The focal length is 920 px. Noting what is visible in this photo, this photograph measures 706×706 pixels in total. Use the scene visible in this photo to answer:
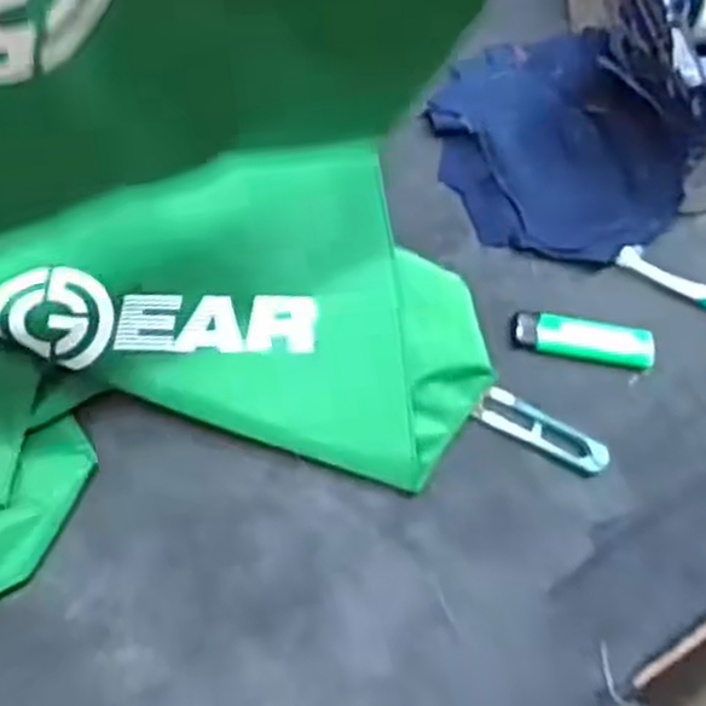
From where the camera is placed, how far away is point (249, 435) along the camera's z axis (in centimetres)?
54.8

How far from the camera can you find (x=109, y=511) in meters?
0.527

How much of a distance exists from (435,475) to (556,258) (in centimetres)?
16.5

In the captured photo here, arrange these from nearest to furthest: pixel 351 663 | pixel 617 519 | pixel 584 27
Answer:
pixel 351 663
pixel 617 519
pixel 584 27

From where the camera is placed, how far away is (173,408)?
0.536m

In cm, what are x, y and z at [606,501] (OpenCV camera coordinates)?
(13.8, 8.0, 57.7)

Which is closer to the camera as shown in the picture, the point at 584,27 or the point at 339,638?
the point at 339,638

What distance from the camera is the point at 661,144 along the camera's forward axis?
2.089 ft

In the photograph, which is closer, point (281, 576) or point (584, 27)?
point (281, 576)

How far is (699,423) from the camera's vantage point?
60.2cm

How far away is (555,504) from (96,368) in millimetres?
272

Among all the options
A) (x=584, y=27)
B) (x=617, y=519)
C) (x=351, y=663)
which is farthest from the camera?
(x=584, y=27)

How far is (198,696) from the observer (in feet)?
1.651

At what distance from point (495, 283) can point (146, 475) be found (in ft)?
0.824

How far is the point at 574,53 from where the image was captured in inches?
26.60

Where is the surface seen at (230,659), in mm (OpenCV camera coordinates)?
(-68, 160, 512)

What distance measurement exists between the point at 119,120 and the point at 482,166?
35.5cm

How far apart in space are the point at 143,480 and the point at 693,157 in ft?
1.286

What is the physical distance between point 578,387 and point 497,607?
5.58 inches

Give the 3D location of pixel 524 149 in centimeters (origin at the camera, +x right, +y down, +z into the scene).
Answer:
(11.4, -14.1, 64.7)

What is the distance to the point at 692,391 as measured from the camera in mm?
606

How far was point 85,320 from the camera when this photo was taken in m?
0.509
